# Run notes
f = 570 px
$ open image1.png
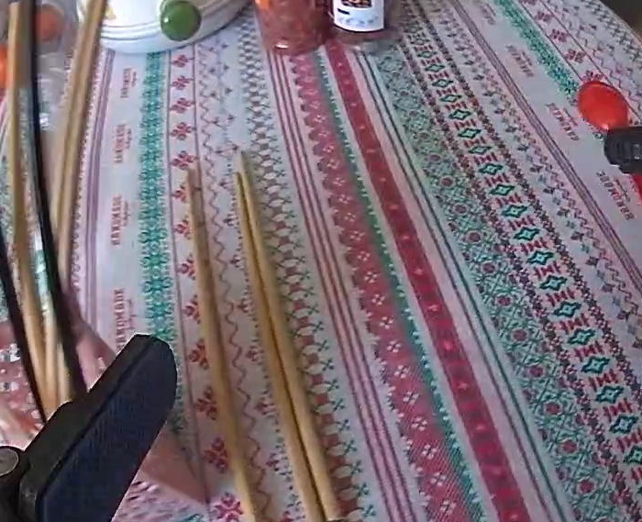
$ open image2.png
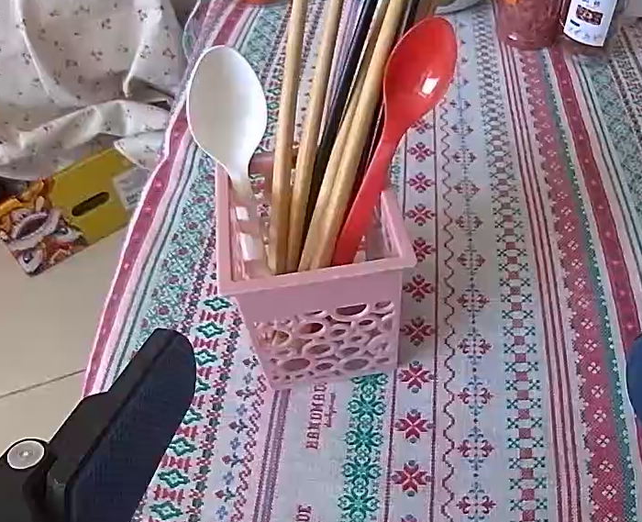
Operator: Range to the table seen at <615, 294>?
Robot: 0.308 metres.
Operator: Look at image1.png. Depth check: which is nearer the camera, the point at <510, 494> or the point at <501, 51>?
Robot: The point at <510, 494>.
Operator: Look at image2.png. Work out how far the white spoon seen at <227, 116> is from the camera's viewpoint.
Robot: 0.243 metres.
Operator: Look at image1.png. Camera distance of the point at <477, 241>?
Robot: 0.317 metres.
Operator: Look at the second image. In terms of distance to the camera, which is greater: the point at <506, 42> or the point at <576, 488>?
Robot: The point at <506, 42>.
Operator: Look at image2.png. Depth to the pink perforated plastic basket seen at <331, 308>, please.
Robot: 0.237 metres.
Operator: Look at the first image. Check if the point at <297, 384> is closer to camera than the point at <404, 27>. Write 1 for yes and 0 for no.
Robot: 1
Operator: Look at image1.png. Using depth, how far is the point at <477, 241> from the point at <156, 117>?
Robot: 0.253 metres.
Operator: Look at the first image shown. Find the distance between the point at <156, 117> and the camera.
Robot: 0.407 metres.
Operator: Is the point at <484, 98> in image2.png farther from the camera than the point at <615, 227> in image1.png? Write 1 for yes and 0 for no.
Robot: 1
